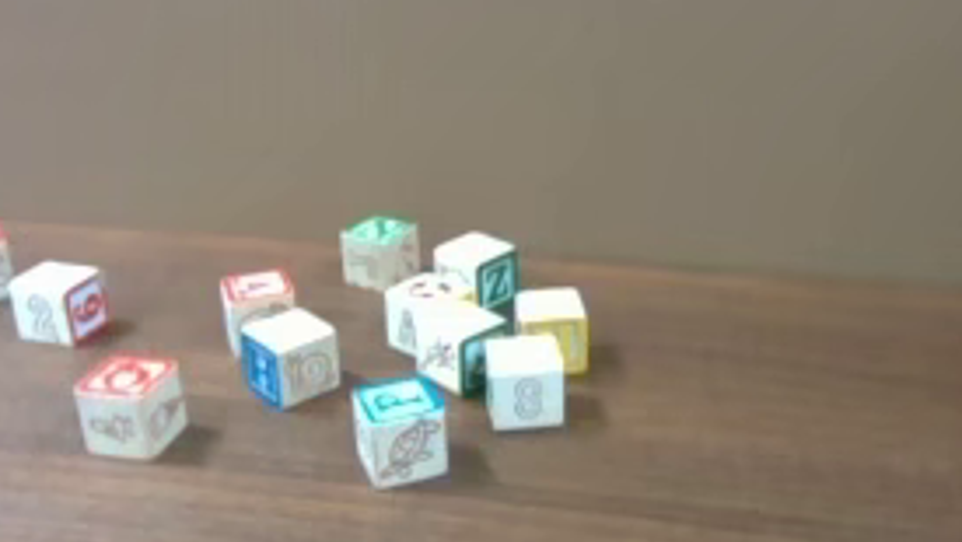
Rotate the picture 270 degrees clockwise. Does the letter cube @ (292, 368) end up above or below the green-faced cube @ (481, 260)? below
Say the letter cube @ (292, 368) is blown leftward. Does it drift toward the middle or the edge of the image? the edge
